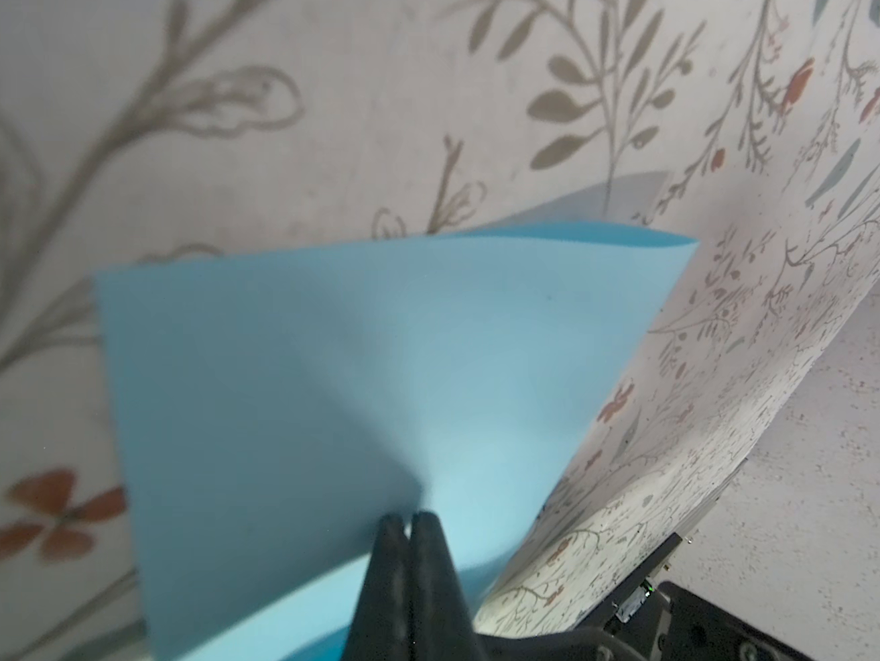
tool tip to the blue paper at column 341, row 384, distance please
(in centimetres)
4.8
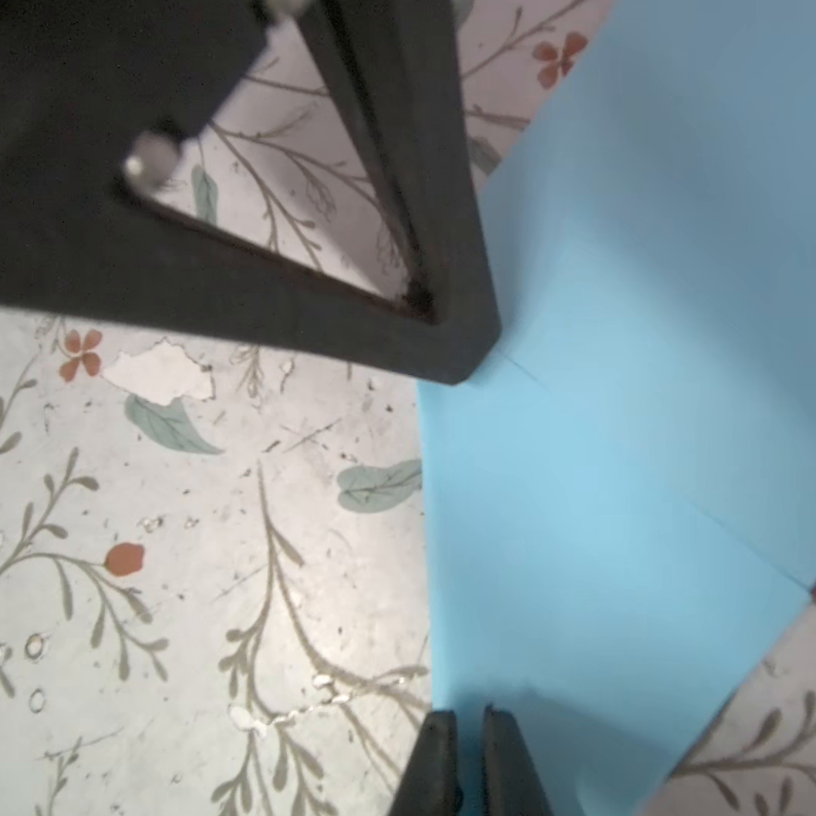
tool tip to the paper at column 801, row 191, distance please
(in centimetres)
11.8
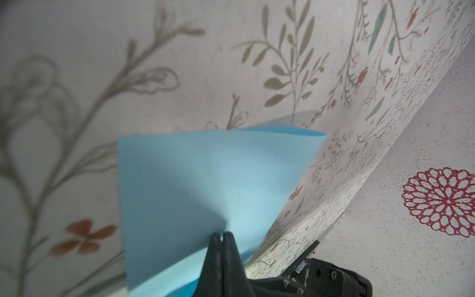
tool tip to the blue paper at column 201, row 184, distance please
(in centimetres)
4.8
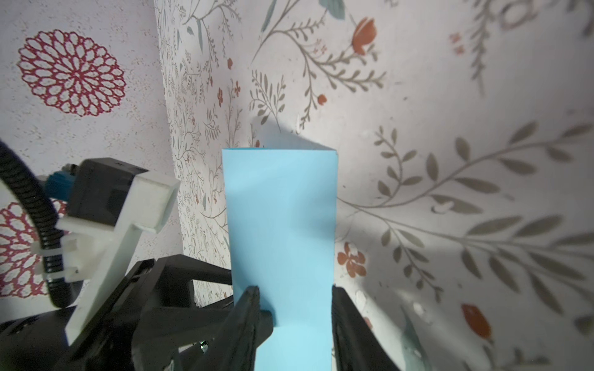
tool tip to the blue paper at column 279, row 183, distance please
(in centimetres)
5.8
